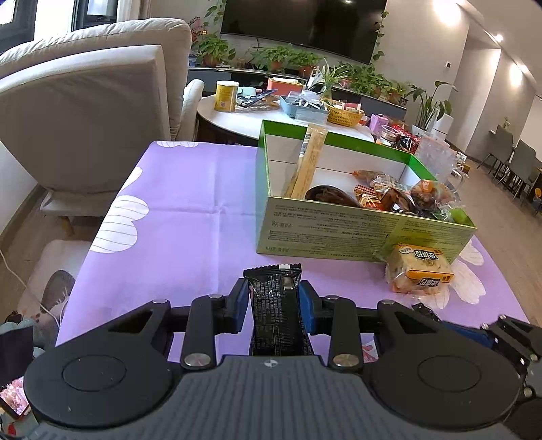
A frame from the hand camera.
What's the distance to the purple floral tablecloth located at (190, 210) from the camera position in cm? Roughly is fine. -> Close to 28 cm.
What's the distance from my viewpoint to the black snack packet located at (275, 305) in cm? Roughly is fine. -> Maybe 13 cm.
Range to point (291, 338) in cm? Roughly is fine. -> Approximately 12 cm.
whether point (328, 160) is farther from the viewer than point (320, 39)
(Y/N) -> N
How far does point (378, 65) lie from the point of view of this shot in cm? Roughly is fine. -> The depth is 221 cm.
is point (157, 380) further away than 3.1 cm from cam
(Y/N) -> Y
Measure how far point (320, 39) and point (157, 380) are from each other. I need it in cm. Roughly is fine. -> Estimated: 275 cm.
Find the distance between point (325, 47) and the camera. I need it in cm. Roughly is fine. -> The depth is 205 cm.
